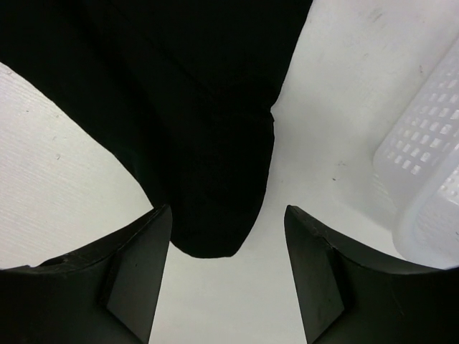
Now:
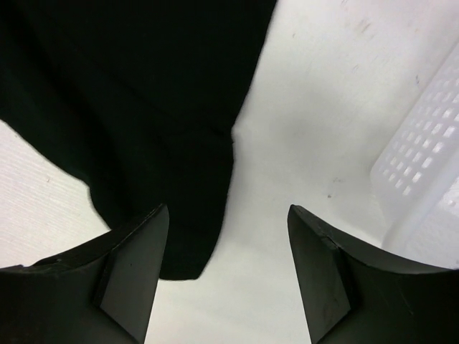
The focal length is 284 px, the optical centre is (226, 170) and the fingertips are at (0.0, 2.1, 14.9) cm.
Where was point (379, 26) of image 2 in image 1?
[390, 16]
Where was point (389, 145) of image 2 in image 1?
[392, 131]
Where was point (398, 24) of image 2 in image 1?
[407, 14]
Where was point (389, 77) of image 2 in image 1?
[395, 65]
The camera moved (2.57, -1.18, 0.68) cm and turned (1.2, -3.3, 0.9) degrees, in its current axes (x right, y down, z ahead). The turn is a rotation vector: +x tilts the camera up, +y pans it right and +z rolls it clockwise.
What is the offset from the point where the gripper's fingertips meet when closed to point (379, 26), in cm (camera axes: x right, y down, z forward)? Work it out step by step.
Same point in image 1: (390, 16)
Lens distortion: small
With the camera's turn undone = (390, 16) rotated by (-1.2, 3.3, -0.9) degrees = (408, 16)
Disparity in x = 408 - 379 = 29 px
Pixels from centre = 408 - 226 = 182 px
Depth = (focal length · move right - pixels from centre · move ahead) / disparity = (284 · 2.57 - 182 · 0.68) / 29 = (729.88 - 123.76) / 29 = 606.12 / 29 = 20.9 cm
Right of the camera ≈ 11.4 cm
Down from the camera ≈ -10.8 cm
Offset = (right, down, depth) - fingertips = (11.4, -10.8, 20.9) - (0.0, 2.1, 14.9) = (11.4, -12.9, 6.0) cm
Between the fingers? no
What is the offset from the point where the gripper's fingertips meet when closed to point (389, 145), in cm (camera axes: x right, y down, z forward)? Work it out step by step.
Same point in image 1: (392, 131)
Lens distortion: small
With the camera's turn undone = (392, 131) rotated by (-1.2, 3.3, -0.9) degrees = (414, 133)
Disparity in x = 414 - 389 = 25 px
Pixels from centre = 414 - 226 = 188 px
Depth = (focal length · move right - pixels from centre · move ahead) / disparity = (284 · 2.57 - 188 · 0.68) / 25 = (729.88 - 127.84) / 25 = 602.04 / 25 = 24.1 cm
Right of the camera = (x - centre x) · depth / focal length = (389 - 226) · 24.1 / 284 = 13.8 cm
Down from the camera = (y - centre y) · depth / focal length = (145 - 170) · 24.1 / 284 = -2.1 cm
Offset = (right, down, depth) - fingertips = (13.8, -2.1, 24.1) - (0.0, 2.1, 14.9) = (13.8, -4.2, 9.2) cm
Between the fingers? no
